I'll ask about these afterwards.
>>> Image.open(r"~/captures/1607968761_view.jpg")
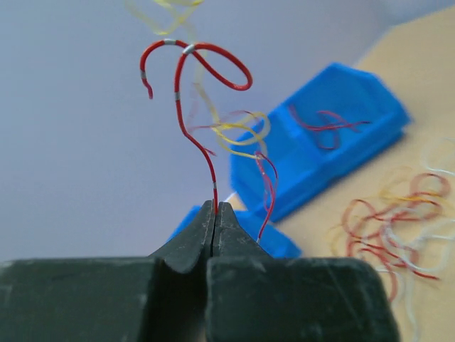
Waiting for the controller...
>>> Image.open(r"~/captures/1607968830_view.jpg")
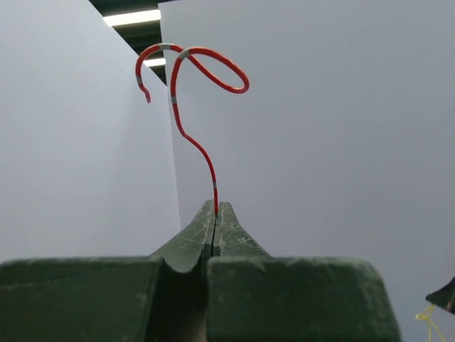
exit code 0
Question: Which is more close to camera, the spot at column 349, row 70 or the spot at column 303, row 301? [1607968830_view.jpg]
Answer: The spot at column 303, row 301.

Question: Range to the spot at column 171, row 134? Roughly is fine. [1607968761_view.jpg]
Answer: 682 mm.

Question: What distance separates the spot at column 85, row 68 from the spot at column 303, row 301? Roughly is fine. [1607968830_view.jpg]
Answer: 538 mm.

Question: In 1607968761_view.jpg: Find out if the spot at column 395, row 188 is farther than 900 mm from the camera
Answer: No.

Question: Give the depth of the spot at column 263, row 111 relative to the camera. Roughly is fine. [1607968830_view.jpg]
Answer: 831 mm.

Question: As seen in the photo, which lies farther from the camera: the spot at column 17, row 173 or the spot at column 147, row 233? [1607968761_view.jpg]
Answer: The spot at column 147, row 233.

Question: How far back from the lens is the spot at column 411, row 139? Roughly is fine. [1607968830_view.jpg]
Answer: 791 mm.

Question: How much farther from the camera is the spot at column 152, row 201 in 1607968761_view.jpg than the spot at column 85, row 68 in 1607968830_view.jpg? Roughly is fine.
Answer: 238 mm.

